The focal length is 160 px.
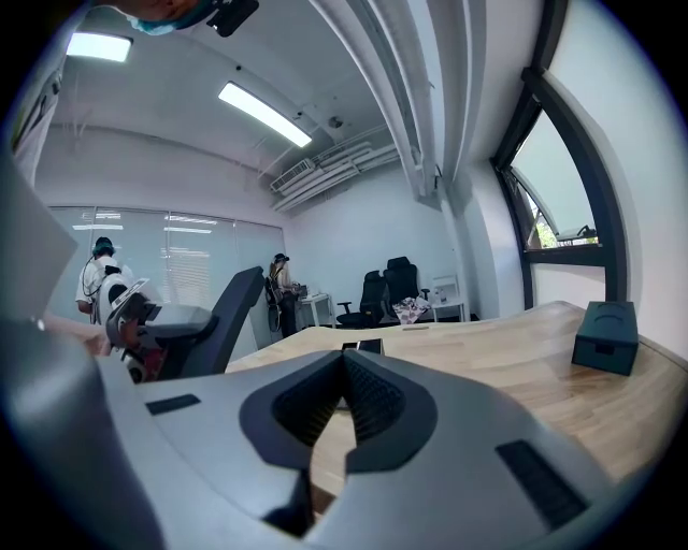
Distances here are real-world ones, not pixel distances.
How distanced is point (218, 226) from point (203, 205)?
425mm

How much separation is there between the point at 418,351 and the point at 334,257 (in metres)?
2.697

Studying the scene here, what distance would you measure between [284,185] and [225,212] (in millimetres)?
1161

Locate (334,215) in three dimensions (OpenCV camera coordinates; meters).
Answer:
(-0.176, -1.102, 3.079)

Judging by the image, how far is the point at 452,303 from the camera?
1.797 meters

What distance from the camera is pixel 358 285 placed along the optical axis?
9.448 ft

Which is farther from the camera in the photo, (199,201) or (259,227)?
(259,227)

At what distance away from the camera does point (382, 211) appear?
2652mm

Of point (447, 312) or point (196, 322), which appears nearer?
point (196, 322)

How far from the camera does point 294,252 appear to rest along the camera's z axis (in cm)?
354.2

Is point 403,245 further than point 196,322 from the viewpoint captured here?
Yes

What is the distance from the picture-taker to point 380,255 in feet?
8.827

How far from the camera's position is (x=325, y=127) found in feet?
6.408

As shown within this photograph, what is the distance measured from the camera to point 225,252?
2.359 m

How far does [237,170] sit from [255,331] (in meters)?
3.087

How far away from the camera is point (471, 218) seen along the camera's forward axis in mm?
1467

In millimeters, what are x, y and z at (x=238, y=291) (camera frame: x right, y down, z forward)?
(-116, 22, 160)
